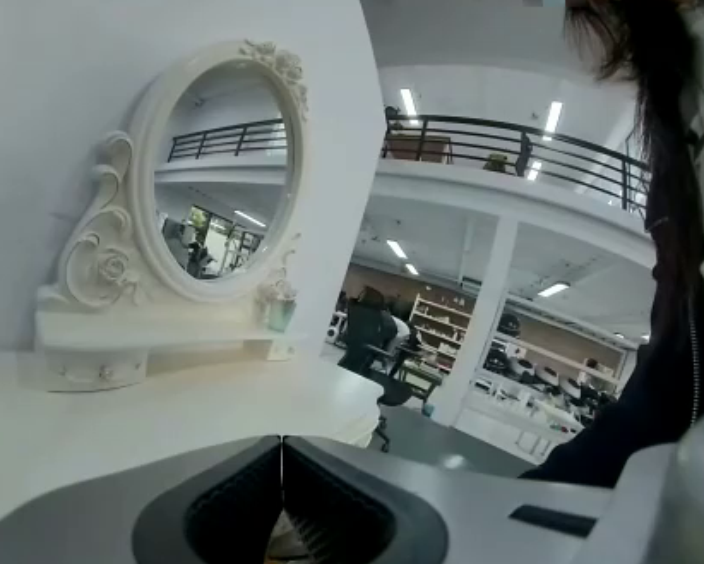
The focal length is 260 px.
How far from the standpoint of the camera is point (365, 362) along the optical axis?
6.080 ft

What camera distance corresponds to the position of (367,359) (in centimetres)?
185.9

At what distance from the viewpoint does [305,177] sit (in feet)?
2.58

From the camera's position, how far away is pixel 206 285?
1.791 feet

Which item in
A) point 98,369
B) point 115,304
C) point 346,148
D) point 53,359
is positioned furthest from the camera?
point 346,148

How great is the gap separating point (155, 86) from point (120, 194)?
215 millimetres

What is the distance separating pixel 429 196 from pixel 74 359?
10.858 feet

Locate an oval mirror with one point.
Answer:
[230, 162]

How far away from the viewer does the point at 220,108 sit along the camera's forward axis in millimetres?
495

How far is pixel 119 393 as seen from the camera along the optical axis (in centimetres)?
27.6

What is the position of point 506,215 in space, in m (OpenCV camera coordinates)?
(1.647, -0.715, 2.675)

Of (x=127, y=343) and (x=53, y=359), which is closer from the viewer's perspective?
(x=53, y=359)

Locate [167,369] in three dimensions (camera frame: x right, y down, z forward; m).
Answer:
(-0.364, 0.173, 0.410)

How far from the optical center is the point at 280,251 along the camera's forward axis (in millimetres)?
764

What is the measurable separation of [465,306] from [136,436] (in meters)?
5.62

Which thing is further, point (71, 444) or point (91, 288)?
point (91, 288)

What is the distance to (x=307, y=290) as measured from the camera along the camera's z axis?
101.0 cm

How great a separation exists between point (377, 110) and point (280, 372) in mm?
1355
